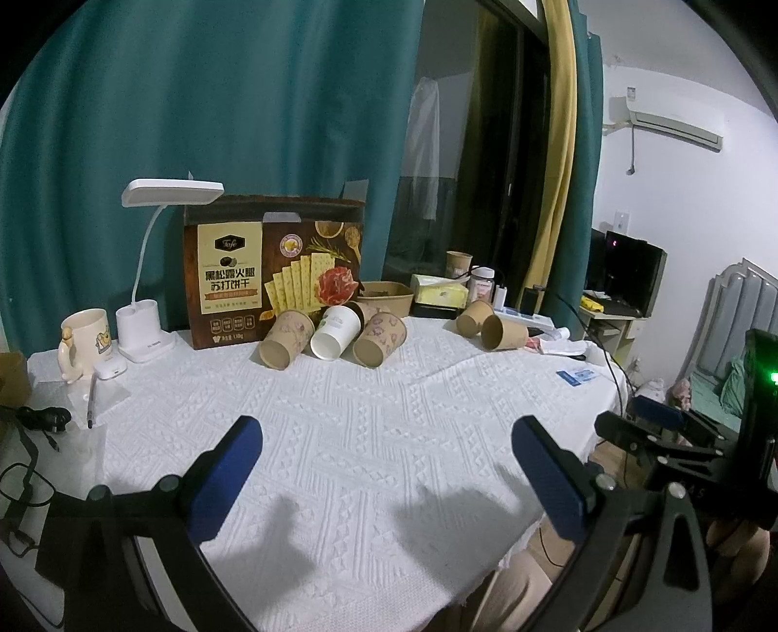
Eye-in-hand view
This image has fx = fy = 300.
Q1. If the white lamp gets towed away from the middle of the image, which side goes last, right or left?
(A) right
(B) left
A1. (A)

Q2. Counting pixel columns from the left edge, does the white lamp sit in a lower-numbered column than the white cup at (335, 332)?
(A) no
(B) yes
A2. (B)

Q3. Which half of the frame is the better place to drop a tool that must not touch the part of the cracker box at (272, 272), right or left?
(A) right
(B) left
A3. (A)

